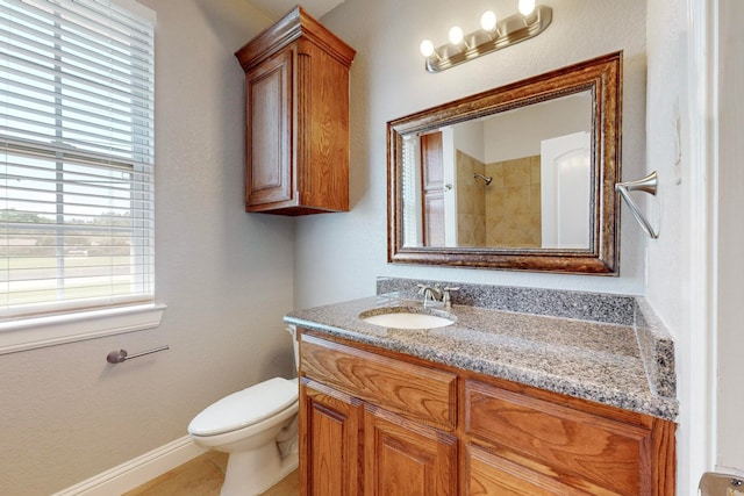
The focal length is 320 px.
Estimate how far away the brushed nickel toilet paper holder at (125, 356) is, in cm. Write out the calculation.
Edges: (106, 361), (167, 345)
Actual size ≈ 28.8 cm
Apparent size = √((167 − 106)² + (361 − 345)²) = 63 px
Distance from the camera = focal length × actual size ÷ apparent size = 320 × 28.8 ÷ 63 = 146.3 cm
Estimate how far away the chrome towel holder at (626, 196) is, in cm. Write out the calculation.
Edges: (653, 171), (653, 239)
Actual size ≈ 16.7 cm
Apparent size = 239 − 171 = 68 px
Distance from the camera = focal length × actual size ÷ apparent size = 320 × 16.7 ÷ 68 = 78.6 cm
